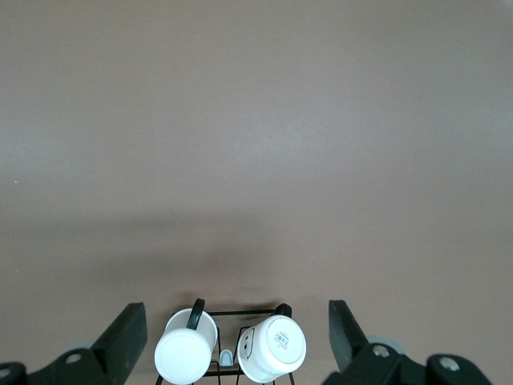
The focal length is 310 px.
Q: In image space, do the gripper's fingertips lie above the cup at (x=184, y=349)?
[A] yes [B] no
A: [A]
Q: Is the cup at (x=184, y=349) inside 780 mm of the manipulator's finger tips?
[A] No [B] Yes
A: [B]
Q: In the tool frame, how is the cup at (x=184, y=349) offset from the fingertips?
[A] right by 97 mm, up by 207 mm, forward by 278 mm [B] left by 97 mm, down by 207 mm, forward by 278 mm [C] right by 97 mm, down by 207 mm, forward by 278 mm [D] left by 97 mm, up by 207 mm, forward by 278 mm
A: [B]
